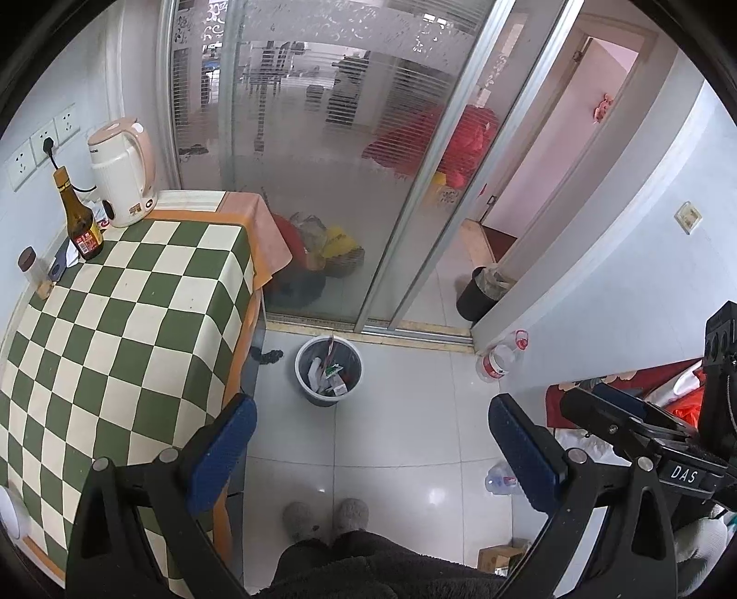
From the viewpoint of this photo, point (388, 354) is 4.5 ft away.
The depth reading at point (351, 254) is 3.2 ft.
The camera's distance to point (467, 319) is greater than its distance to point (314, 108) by 3.6 ft.
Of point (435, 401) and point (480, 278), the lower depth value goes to point (435, 401).
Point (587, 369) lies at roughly 2.8 ft from the camera.
